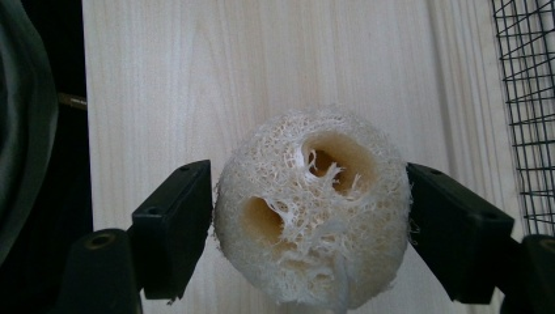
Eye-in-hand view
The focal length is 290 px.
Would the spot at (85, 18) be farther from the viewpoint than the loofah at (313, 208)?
Yes.
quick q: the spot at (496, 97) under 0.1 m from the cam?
No.
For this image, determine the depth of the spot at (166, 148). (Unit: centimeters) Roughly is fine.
17 cm.
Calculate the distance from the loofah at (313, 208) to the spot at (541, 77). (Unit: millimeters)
183 mm.
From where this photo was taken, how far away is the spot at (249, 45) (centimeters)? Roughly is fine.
17 cm.
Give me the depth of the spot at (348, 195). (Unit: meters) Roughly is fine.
0.08 m.
